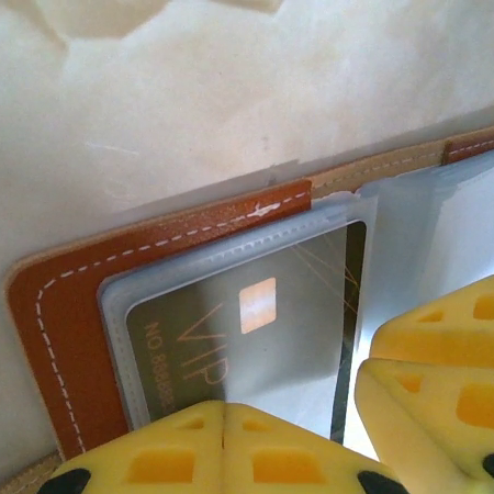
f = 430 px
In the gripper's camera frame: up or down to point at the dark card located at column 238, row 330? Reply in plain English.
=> Per the wrist feed, pointing the jaws at the dark card located at column 238, row 330 needs a move up.
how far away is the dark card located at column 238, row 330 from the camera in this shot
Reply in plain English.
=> From the lens, the dark card located at column 238, row 330 is about 3.4 inches away.
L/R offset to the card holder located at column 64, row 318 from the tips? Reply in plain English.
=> The side-to-side move that centers the gripper on the card holder located at column 64, row 318 is 1.0 inches left.
